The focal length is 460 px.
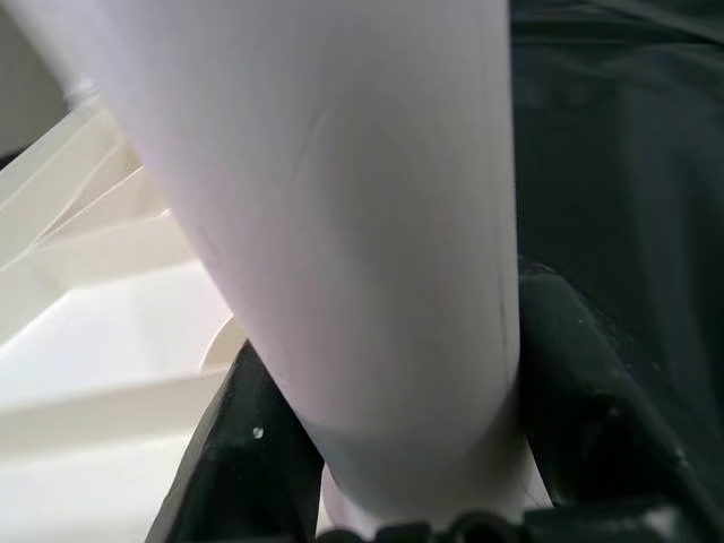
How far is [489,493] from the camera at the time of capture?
0.068m

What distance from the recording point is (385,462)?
0.062m

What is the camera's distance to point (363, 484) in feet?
0.218

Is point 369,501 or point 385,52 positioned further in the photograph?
point 369,501

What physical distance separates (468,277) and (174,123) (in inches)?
1.57

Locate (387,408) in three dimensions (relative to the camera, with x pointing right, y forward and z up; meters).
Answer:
(0.003, 0.056, -0.017)

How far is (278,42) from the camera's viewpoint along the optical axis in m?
0.048

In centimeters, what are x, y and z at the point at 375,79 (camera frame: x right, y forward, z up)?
(0.1, 5.1, 2.1)

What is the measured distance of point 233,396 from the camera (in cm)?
6.3

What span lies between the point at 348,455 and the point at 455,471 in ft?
0.050

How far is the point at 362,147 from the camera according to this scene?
0.053 m

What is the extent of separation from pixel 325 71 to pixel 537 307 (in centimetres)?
4.2

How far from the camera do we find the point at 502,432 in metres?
0.064

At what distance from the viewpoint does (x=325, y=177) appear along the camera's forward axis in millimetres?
55

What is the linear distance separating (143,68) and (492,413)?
61mm

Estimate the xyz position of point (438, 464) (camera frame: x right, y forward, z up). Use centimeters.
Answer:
(1.0, 6.3, -2.7)

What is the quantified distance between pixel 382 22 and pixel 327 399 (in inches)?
1.70

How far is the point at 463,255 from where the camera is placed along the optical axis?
0.181 feet
